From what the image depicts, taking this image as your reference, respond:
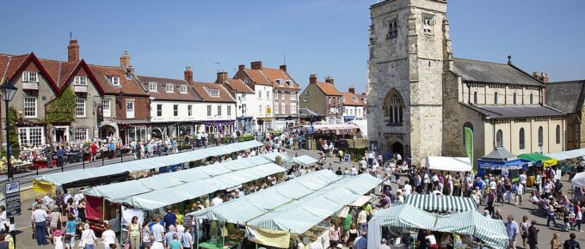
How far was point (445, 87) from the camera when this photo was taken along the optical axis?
37.0 meters

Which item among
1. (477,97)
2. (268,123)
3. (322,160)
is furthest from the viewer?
(268,123)

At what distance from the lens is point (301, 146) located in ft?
136

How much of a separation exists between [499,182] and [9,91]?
22.2 metres

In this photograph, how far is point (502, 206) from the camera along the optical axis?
2234 centimetres

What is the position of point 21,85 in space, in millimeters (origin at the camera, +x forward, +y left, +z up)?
(30500, 18591, 2681)

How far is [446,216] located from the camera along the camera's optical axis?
14.0 m

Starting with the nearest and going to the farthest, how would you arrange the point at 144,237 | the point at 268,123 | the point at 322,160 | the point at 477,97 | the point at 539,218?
the point at 144,237 < the point at 539,218 < the point at 322,160 < the point at 477,97 < the point at 268,123

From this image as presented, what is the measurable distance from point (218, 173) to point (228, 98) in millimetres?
30912

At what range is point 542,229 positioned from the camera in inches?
717

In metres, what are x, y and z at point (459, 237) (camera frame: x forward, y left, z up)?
(13.99, -5.26, -3.55)

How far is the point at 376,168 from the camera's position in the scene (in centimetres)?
2919

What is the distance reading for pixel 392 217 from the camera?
13453 millimetres

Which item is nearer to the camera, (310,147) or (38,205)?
(38,205)

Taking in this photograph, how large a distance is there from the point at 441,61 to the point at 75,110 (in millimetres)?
29367

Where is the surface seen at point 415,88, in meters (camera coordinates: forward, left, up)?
(35.47, -9.76, 2.91)

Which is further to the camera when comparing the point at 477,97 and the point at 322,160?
the point at 477,97

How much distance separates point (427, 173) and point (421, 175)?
0.95 metres

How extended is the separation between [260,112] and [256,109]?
78 cm

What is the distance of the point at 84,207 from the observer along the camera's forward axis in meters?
16.8

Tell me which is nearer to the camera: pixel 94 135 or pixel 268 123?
pixel 94 135

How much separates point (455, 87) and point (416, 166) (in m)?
7.35

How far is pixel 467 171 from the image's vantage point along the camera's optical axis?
2761 cm
